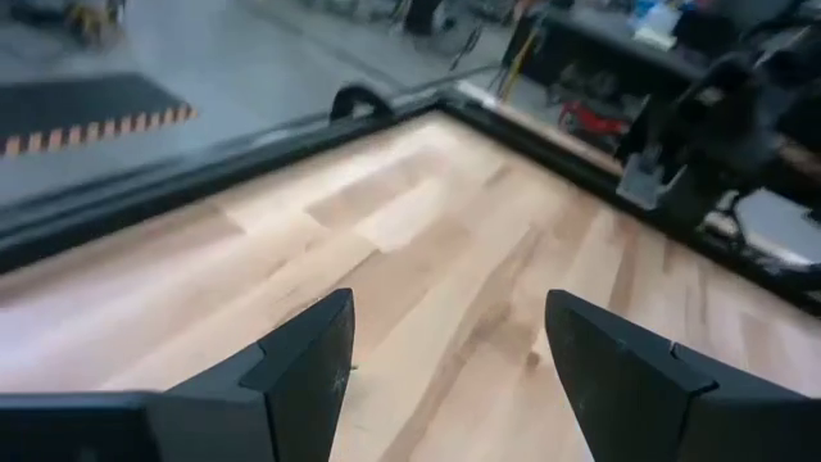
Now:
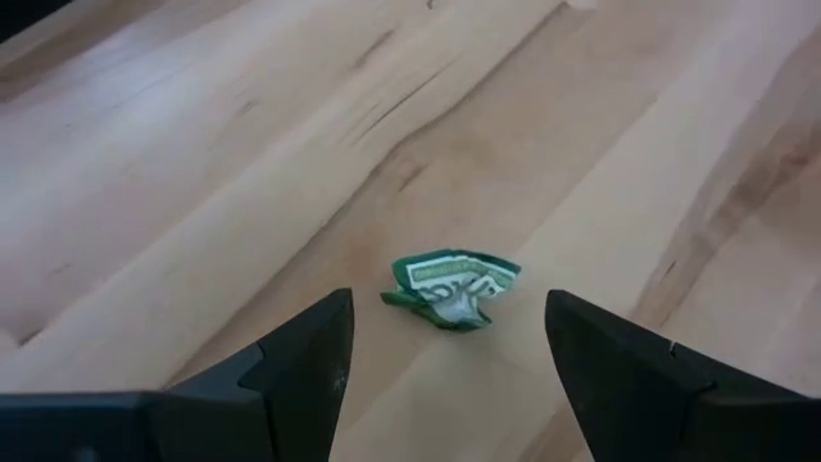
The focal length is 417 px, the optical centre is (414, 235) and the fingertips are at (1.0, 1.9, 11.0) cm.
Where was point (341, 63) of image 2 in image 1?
[256, 275]
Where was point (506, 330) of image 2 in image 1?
[353, 411]
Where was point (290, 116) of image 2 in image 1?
[225, 299]
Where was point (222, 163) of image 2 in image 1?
[179, 323]
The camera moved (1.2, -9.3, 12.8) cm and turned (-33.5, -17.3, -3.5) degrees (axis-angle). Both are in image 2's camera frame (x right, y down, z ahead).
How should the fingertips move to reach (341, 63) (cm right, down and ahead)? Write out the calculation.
Same point in image 1: (256, 275)
Lens distortion: small
Corrected for the turn = (256, 275) rotated by (33.5, 17.3, 3.5) degrees = (387, 11)
Shift in y = 11 - 63 = -52 px
Pixels from centre = 11 - 235 = -224 px
Depth = (focal length * move down - pixels from centre * move ahead) / shift = (417 * (-9.3) - (-224) * 12.8) / (-52) = (-3878.1 - (-2867.2)) / (-52) = -1010.9 / (-52) = 19.4 cm
Right of the camera = (x - centre x) * depth / focal length = (341 - 414) * 19.4 / 417 = -3.4 cm
Down from the camera = (y - centre y) * depth / focal length = (63 - 235) * 19.4 / 417 = -8.0 cm
Offset = (right, down, depth) - fingertips = (-3.4, -8.0, 19.4) - (1.0, 1.9, 11.0) = (-4.4, -9.9, 8.4) cm
Between the fingers? no
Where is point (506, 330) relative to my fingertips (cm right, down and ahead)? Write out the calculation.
Same point in image 1: (353, 411)
Lens distortion: small
Corrected for the turn = (353, 411) rotated by (33.5, 17.3, 3.5) degrees = (481, 155)
Shift in y = 155 - 330 = -175 px
Pixels from centre = 155 - 235 = -80 px
Depth = (focal length * move down - pixels from centre * move ahead) / shift = (417 * (-9.3) - (-80) * 12.8) / (-175) = (-3878.1 - (-1024)) / (-175) = -2854.1 / (-175) = 16.3 cm
Right of the camera = (x - centre x) * depth / focal length = (506 - 414) * 16.3 / 417 = 3.6 cm
Down from the camera = (y - centre y) * depth / focal length = (330 - 235) * 16.3 / 417 = 3.7 cm
Offset = (right, down, depth) - fingertips = (3.6, 3.7, 16.3) - (1.0, 1.9, 11.0) = (2.6, 1.8, 5.3) cm
Between the fingers? no
